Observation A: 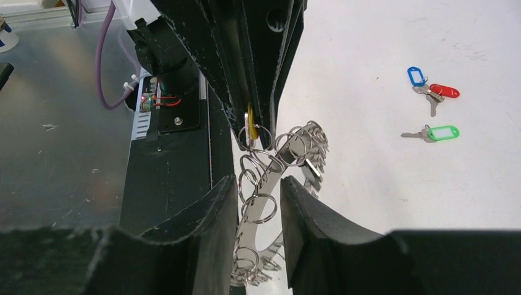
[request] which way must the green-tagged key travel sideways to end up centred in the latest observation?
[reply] left
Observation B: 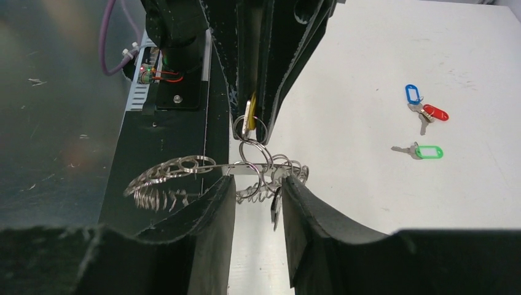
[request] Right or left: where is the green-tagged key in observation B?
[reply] right
